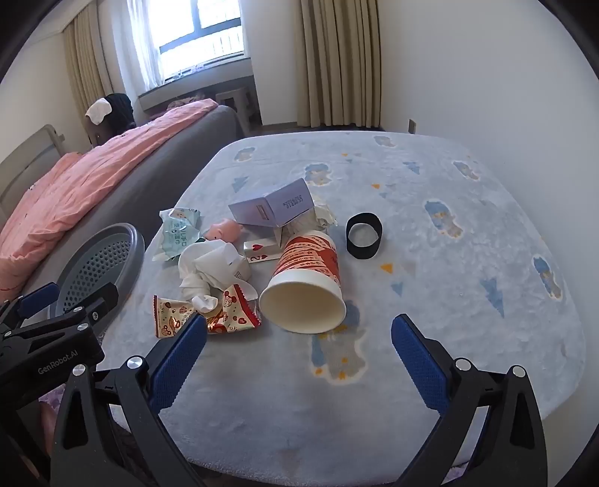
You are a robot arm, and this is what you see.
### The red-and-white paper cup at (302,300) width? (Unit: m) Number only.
0.061

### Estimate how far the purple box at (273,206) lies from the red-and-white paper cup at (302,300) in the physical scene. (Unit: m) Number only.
0.083

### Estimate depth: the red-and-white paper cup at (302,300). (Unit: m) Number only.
0.187

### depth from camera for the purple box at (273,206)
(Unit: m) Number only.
0.196

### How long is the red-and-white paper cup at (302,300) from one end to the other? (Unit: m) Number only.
0.091

